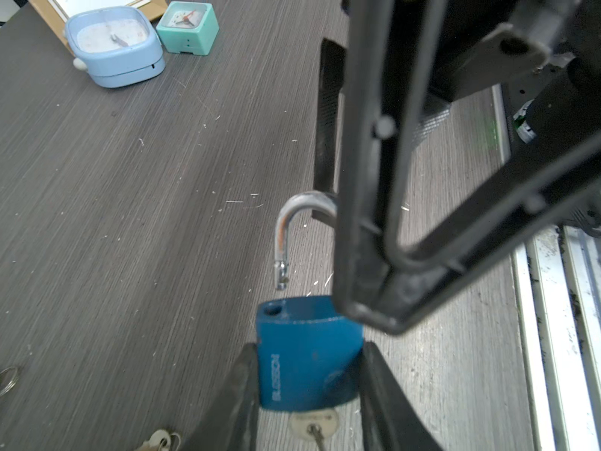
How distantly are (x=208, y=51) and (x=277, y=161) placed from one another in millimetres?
200

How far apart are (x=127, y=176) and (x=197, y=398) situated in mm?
219

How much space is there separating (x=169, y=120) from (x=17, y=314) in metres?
0.22

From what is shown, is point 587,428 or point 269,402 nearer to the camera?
point 269,402

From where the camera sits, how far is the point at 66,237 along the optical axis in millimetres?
253

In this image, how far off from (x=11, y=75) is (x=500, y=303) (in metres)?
0.63

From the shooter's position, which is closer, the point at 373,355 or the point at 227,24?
the point at 373,355

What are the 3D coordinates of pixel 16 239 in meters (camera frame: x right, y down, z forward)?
(-0.277, 0.012, 0.255)

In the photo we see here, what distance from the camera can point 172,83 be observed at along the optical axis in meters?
0.33

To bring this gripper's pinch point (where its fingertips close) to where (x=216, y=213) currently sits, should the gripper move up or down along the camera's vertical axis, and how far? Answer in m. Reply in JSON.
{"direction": "up", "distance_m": 0.059}

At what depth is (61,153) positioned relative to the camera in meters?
0.29

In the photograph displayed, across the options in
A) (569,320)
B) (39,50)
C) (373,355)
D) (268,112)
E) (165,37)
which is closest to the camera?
(373,355)

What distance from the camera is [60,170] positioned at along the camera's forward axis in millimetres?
282

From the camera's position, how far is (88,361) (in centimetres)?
21.3

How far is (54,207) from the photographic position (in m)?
0.27

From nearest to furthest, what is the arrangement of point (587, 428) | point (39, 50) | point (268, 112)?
point (587, 428) → point (268, 112) → point (39, 50)

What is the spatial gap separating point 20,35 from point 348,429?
24.89 inches

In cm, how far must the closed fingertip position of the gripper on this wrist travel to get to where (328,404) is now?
1.5

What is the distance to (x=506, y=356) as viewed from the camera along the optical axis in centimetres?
19.9

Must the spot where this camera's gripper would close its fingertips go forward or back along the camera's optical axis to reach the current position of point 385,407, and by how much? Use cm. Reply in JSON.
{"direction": "back", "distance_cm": 3.0}

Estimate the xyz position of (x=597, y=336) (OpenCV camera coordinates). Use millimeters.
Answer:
(239, 84, 198)

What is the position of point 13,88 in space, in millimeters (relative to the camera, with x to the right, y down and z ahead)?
(-375, -167, 335)

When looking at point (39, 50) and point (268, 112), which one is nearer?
point (268, 112)

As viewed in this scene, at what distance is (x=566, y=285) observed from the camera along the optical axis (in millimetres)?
218

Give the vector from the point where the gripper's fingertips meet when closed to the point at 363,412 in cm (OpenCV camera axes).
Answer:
(2.0, 1.4, -0.6)

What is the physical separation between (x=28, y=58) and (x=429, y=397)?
0.61m

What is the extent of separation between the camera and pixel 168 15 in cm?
33.0
